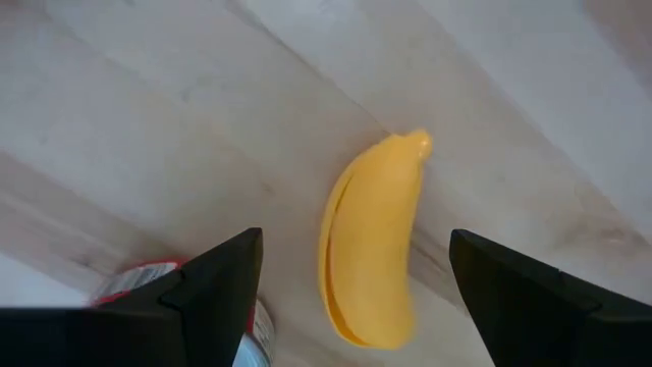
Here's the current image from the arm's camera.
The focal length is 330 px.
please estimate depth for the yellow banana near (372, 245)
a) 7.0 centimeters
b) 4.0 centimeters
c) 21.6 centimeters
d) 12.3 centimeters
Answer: d
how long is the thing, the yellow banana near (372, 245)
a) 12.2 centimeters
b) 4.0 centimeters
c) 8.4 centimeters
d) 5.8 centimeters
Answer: c
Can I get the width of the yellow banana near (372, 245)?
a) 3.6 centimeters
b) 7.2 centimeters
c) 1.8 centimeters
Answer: a
